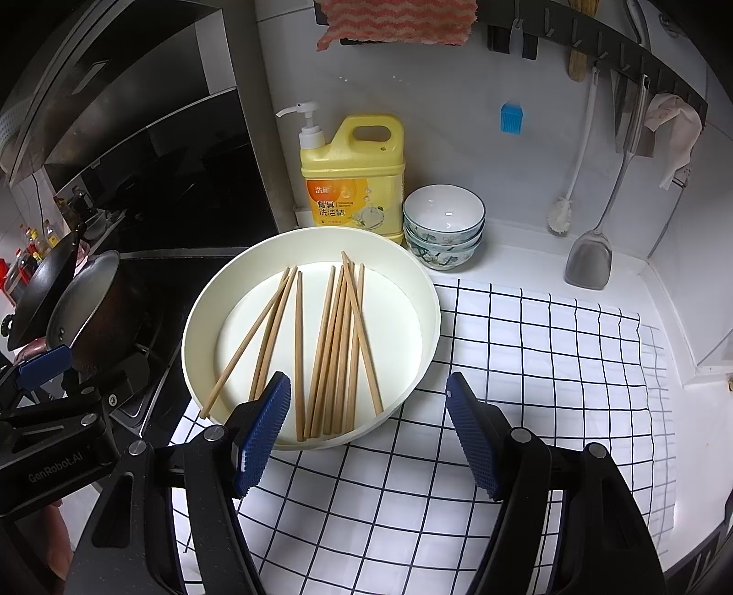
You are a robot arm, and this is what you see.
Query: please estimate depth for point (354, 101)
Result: 0.324 metres
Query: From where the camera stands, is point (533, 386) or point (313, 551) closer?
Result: point (313, 551)
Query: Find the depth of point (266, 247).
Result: 0.371 metres
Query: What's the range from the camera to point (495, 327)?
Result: 0.348 metres
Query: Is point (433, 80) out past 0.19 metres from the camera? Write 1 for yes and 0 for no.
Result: 1
